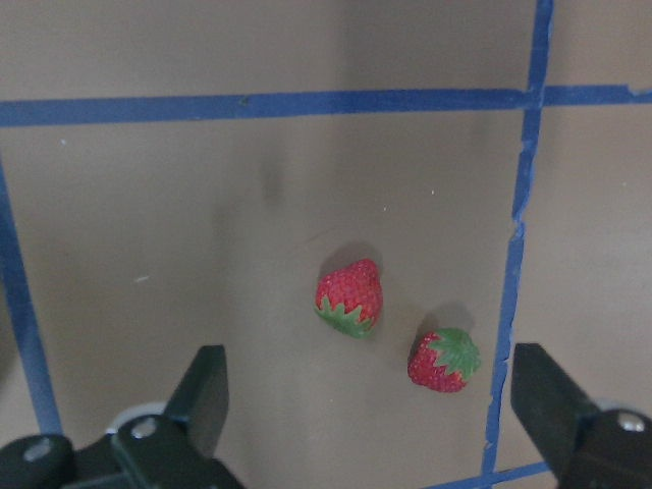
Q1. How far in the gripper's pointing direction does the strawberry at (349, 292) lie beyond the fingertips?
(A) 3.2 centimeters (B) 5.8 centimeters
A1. (B)

